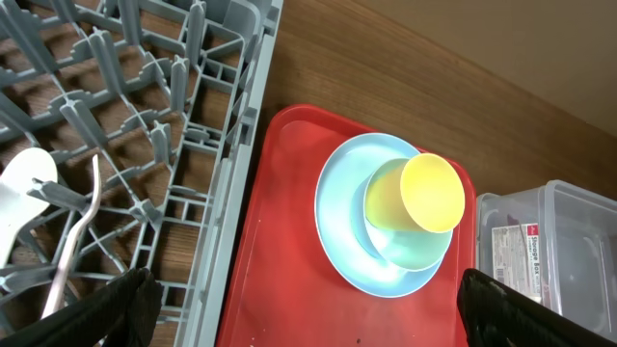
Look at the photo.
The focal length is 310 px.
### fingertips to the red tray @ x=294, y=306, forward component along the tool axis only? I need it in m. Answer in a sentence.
In the gripper's forward direction, the gap from the tips to the red tray @ x=294, y=306 measures 0.149 m.

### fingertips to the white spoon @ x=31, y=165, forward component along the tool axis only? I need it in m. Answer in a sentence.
In the gripper's forward direction, the gap from the tips to the white spoon @ x=31, y=165 measures 0.129 m.

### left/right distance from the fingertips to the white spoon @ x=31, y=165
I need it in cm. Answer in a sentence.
To be in line with the white spoon @ x=31, y=165, the fingertips should slide 19.7 cm to the left.

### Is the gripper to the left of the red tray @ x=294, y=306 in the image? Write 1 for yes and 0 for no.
0

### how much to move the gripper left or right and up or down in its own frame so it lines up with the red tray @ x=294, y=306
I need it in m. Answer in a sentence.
Aligning the claw with the red tray @ x=294, y=306 in the tool frame takes 0.015 m to the left and 0.182 m down.

